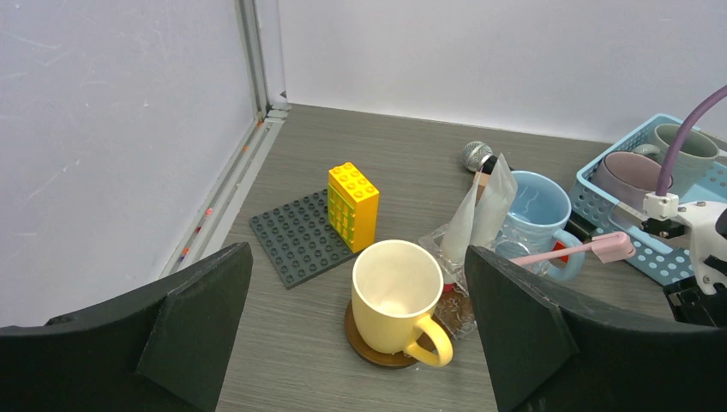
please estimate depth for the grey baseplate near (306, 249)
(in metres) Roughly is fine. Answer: 0.49 m
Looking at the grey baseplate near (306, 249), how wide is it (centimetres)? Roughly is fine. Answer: 9 cm
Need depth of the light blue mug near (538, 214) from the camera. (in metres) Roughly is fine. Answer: 0.48 m
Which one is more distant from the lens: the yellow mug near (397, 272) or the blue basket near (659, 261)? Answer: The blue basket
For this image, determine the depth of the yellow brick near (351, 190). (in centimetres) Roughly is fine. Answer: 43 cm
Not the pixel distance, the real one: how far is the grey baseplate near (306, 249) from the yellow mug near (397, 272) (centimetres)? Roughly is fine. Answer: 16 cm
